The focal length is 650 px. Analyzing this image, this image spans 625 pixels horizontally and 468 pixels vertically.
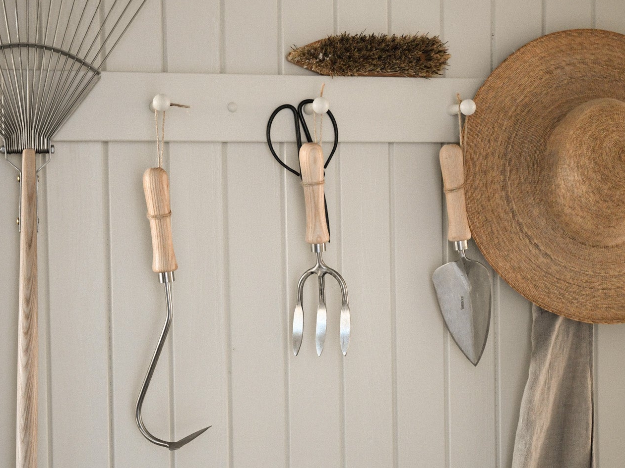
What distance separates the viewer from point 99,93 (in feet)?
3.91

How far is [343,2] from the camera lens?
125 centimetres

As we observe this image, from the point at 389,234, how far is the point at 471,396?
0.36 metres

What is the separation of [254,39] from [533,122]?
55 cm

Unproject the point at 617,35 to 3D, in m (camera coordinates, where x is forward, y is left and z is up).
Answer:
(1.23, -0.60, 0.39)

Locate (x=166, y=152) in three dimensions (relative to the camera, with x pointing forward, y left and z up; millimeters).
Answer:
(1219, 261, 147)

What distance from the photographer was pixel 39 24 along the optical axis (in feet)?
3.89

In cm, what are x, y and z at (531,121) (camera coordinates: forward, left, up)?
(120, -42, 22)

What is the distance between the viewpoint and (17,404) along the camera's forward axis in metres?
1.14

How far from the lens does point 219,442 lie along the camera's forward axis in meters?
1.22

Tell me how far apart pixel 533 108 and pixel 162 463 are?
0.96 m

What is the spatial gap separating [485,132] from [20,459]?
0.98 m

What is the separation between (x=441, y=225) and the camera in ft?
4.11

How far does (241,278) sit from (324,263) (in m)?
0.16

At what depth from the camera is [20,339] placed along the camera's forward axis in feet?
3.72

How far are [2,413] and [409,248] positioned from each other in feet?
2.54

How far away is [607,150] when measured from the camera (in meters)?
1.09

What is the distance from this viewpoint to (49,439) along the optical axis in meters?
1.20
